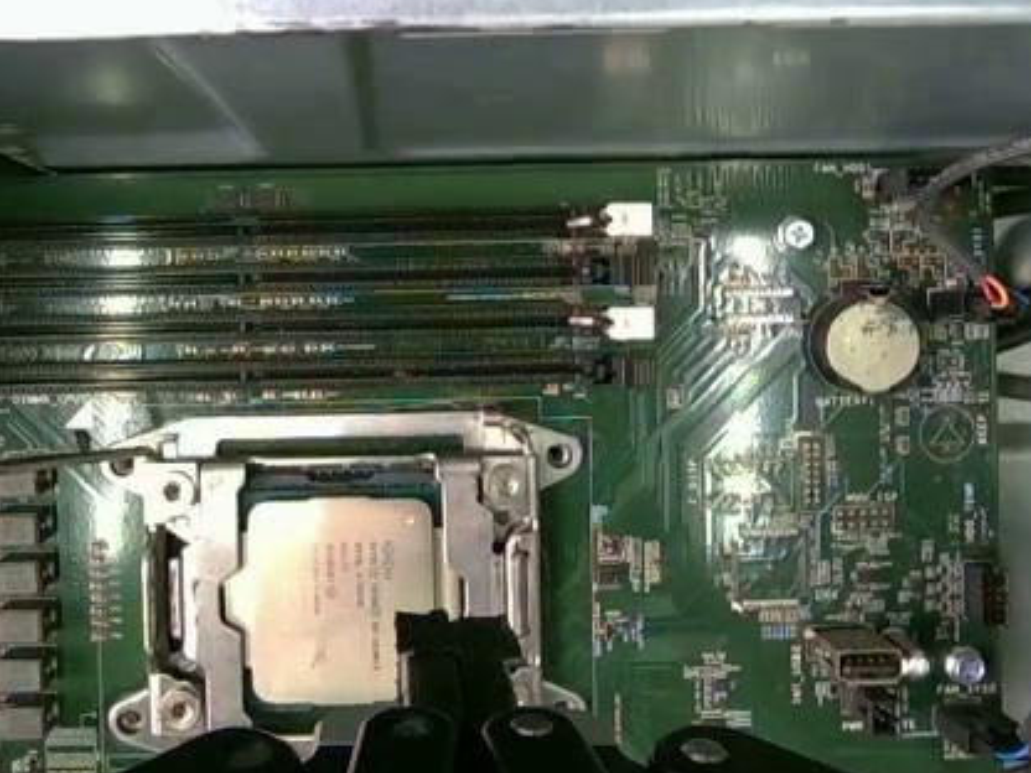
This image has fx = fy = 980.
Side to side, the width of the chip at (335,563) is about 0.043 m.
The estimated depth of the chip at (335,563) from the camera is 0.203 m.
